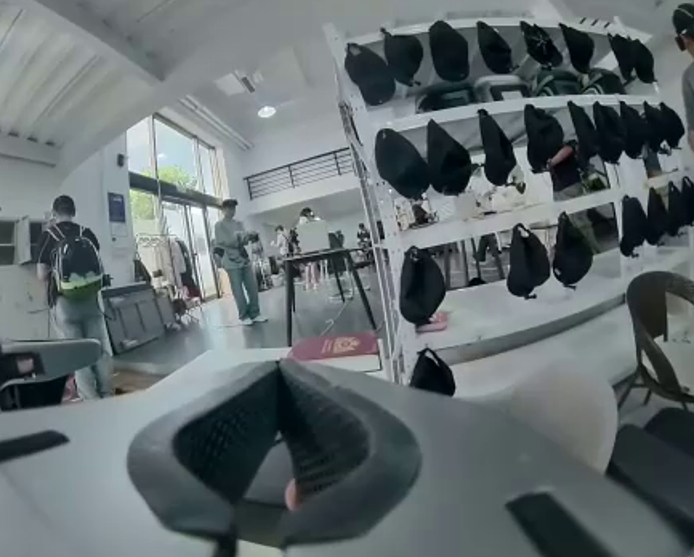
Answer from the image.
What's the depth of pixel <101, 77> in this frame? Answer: Looks like 88.5 cm.
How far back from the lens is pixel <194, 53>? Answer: Around 110.7 cm.
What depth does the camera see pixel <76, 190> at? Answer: Somewhere near 159.3 cm.
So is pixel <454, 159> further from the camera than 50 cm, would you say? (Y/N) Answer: Y
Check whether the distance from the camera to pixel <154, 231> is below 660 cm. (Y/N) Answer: Y
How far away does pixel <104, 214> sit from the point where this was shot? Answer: 202.9 cm from the camera.
